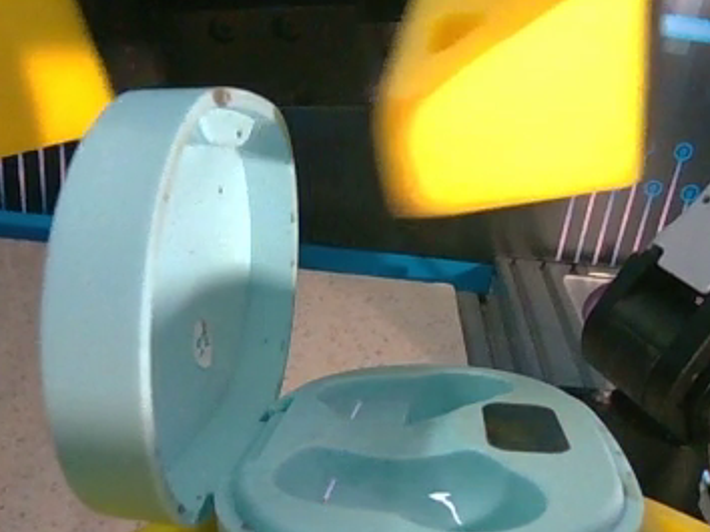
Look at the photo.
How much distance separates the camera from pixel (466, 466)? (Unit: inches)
Looks like 3.0 inches.
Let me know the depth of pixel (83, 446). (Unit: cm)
Depth: 6.9 centimetres.
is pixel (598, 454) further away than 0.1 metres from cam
nope
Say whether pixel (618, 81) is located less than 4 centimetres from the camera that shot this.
nope
